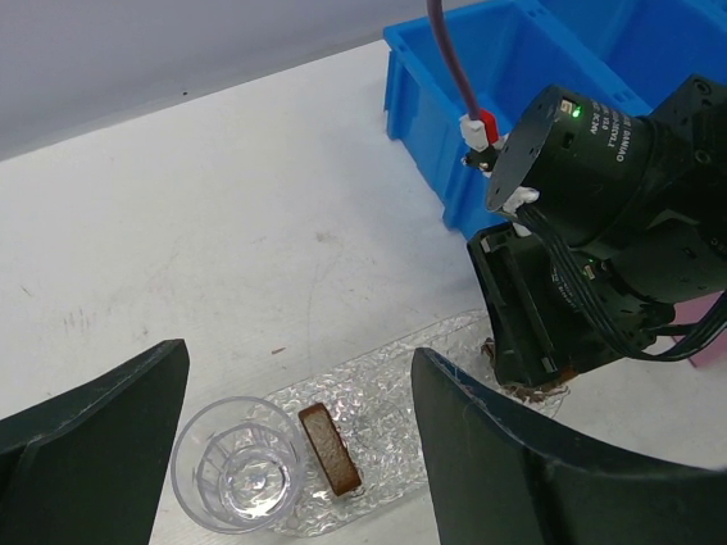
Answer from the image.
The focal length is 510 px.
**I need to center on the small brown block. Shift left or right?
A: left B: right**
B: right

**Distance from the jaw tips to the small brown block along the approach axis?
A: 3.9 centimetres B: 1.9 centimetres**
A: 3.9 centimetres

